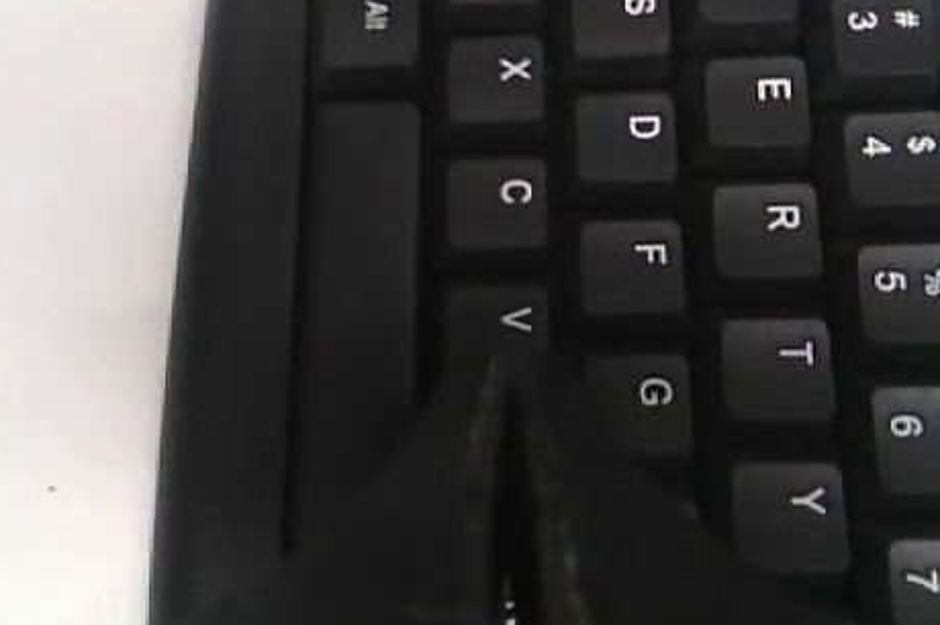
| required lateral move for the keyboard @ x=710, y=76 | right |
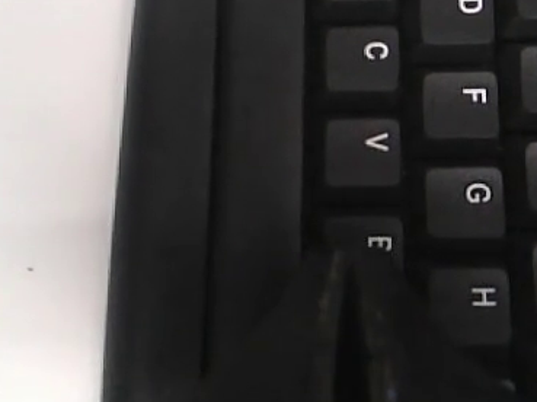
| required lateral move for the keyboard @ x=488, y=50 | right |
